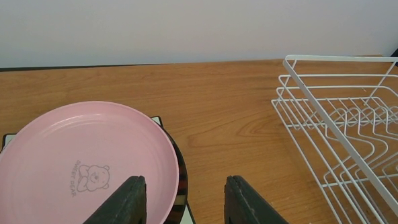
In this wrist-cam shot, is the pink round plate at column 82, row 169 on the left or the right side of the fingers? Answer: left
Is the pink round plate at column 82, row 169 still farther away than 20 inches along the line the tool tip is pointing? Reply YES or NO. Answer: NO
